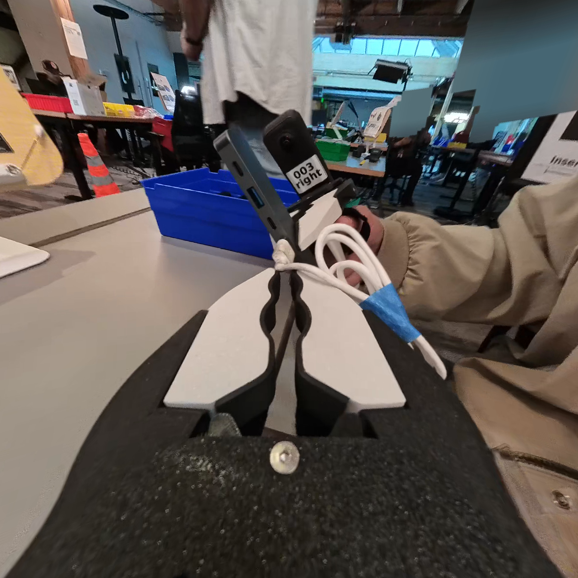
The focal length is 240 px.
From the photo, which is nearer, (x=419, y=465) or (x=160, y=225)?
(x=419, y=465)

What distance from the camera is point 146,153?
13.866ft

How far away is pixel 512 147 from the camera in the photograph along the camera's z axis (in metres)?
3.78

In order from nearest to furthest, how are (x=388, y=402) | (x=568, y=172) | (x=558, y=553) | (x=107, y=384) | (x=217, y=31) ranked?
1. (x=388, y=402)
2. (x=558, y=553)
3. (x=107, y=384)
4. (x=568, y=172)
5. (x=217, y=31)

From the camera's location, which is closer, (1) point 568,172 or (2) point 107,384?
(2) point 107,384

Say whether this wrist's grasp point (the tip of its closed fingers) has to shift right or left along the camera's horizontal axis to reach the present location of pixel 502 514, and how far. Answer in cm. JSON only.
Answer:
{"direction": "right", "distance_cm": 4.1}

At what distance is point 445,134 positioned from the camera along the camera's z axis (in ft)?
15.73

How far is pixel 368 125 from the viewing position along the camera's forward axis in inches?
92.72

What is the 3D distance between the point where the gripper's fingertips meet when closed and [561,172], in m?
0.59

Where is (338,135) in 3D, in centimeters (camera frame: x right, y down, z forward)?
(54.6, -168.9, 267.5)

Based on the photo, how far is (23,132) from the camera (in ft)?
1.07

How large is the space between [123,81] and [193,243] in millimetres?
6869

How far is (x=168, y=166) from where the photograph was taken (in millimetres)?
3123

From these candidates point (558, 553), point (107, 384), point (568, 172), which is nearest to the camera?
point (558, 553)

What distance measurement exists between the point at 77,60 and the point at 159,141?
358.1 cm

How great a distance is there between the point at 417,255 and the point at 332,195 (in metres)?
0.18

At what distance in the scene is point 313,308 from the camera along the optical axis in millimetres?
95

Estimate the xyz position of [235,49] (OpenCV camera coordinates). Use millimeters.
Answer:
(-232, -1034, 1049)

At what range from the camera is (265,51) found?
41.19 inches

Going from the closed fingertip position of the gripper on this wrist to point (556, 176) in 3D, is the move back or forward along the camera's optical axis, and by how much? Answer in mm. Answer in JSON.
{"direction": "forward", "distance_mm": 293}

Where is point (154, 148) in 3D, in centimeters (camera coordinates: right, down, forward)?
(-148.0, -154.3, 266.5)

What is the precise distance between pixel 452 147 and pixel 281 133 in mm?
5071

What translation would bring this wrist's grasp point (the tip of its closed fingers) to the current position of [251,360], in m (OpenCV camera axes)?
(-0.010, 0.032, -0.069)

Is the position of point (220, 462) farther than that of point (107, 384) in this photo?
No

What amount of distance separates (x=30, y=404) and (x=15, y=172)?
284mm

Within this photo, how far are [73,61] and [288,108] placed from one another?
18.295ft

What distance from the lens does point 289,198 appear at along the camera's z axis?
0.55 meters
